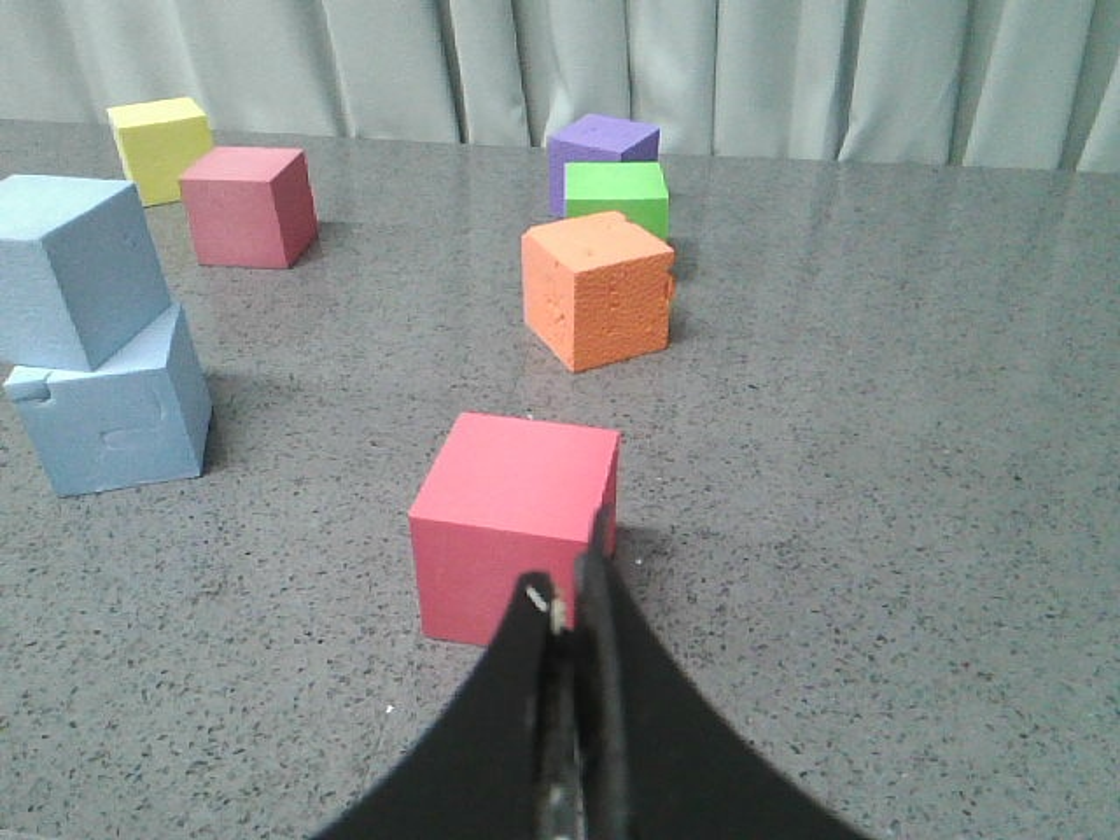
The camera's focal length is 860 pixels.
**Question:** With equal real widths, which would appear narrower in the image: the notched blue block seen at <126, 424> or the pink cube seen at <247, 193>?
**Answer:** the pink cube

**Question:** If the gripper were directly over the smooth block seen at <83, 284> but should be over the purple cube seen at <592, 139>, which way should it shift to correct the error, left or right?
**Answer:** right

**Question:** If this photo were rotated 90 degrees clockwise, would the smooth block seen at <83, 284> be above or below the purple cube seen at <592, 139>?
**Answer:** above

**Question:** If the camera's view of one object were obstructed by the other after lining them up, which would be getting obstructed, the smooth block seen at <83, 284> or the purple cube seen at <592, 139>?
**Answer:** the purple cube

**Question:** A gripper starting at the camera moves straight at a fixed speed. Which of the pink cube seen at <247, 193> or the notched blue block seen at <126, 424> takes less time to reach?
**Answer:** the notched blue block

